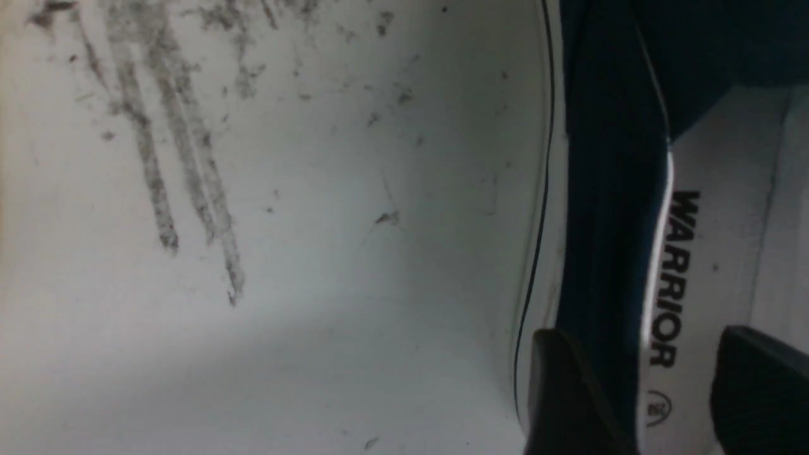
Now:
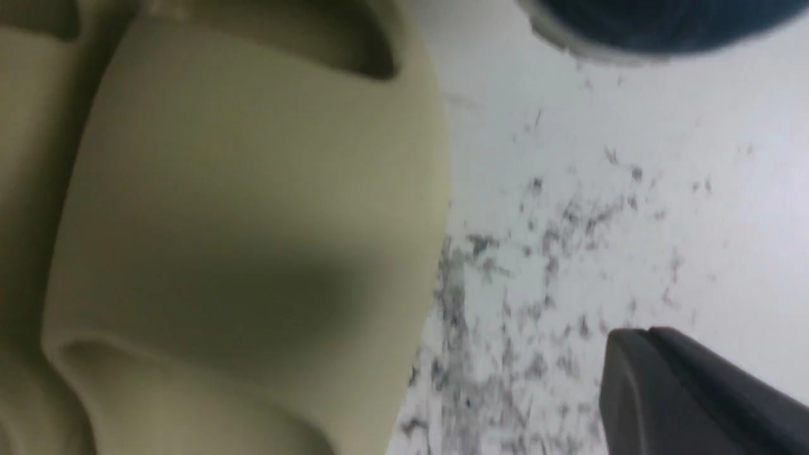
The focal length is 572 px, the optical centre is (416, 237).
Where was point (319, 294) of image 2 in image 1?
out of view
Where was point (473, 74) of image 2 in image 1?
out of view
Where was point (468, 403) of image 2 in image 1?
out of view
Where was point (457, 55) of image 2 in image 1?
out of view
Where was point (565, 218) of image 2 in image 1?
out of view
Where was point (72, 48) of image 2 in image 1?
out of view
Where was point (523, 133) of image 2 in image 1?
out of view
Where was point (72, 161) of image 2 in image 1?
out of view
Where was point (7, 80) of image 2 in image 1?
out of view
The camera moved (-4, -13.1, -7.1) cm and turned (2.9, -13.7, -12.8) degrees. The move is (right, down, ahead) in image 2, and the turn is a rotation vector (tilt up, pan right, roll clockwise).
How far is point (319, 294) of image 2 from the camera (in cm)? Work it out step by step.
In image 1: out of view, so can't triangulate
Depth ~ 15.5 cm
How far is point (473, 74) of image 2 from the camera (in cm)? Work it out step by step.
In image 1: out of view, so can't triangulate
Depth ~ 20.4 cm
